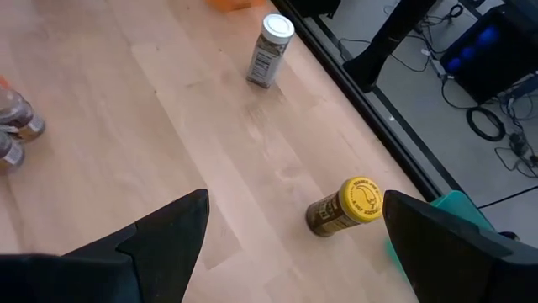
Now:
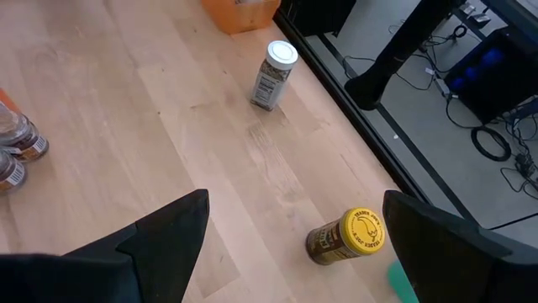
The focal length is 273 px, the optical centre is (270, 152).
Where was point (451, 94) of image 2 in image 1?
[447, 75]
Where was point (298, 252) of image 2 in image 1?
[299, 225]
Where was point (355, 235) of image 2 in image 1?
[354, 203]
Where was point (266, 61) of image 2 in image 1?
[261, 35]
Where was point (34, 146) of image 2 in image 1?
[30, 125]
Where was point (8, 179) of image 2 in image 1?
[6, 158]
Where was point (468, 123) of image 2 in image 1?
[464, 103]
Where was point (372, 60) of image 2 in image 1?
[368, 41]
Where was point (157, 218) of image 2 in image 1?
on the gripper
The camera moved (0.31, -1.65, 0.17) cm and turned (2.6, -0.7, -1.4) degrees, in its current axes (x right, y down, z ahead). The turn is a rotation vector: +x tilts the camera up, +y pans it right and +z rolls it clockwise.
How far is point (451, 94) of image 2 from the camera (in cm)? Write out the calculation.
Same point in image 1: (447, 75)
Lens distortion: small
Without the rotation = (447, 75) rotated by (-2.6, 0.7, 1.4) degrees = (451, 92)
Disparity in y = 92 - 94 = -2 px, too small to triangulate
Depth by eye ~ 209.2 cm
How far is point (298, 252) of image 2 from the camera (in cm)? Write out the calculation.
Same point in image 1: (299, 225)
Lens distortion: small
Without the rotation = (299, 225) rotated by (-2.6, 0.7, 1.4) degrees = (301, 239)
Disparity in y = 239 - 252 = -13 px
Pixels from centre = 239 - 152 = 87 px
Depth = (focal length * move down - pixels from centre * move ahead) / disparity = (273 * (-1.65) - 87 * 0.17) / (-13) = (-450.45 - 14.79) / (-13) = -465.24 / (-13) = 35.8 cm
